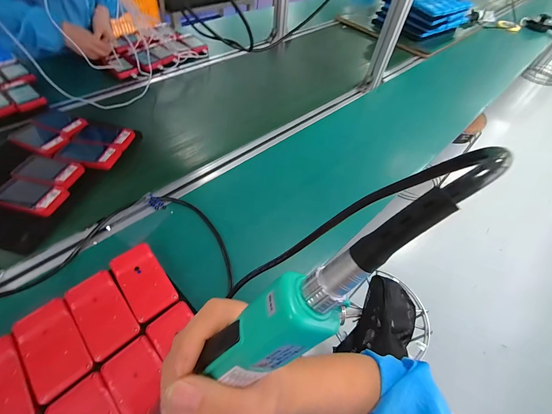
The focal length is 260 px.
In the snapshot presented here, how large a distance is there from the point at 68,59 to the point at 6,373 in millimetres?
841

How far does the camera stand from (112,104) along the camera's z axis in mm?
714

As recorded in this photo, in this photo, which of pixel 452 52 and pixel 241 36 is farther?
pixel 241 36

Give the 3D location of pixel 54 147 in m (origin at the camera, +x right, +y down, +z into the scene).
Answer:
(-0.488, -0.132, 0.560)

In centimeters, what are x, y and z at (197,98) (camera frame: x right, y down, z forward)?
(-24.4, -33.9, 79.6)

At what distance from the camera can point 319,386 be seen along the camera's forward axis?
21.0 centimetres

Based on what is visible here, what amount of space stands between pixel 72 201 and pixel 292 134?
0.515 m

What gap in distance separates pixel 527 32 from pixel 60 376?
2.310m

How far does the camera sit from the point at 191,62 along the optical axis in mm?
857

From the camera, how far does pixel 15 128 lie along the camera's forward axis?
2.024 feet

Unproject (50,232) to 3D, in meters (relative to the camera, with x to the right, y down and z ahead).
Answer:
(-0.415, 0.046, 0.470)

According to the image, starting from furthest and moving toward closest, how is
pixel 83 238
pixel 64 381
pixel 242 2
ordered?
1. pixel 242 2
2. pixel 83 238
3. pixel 64 381

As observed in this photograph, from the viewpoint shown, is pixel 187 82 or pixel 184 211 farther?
pixel 187 82

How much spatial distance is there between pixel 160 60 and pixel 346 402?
0.979 metres

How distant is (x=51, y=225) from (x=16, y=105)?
0.385 m

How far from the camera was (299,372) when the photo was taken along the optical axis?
0.199 meters

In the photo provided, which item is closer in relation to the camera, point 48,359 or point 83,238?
point 48,359

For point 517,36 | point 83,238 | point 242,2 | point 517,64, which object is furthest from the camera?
point 242,2

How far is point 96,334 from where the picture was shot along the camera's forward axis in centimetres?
35.3

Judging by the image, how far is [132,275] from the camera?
0.403 m

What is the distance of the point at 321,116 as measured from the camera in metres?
0.745

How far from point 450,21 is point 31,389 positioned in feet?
5.739

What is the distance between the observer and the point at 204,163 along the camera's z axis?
0.634 metres
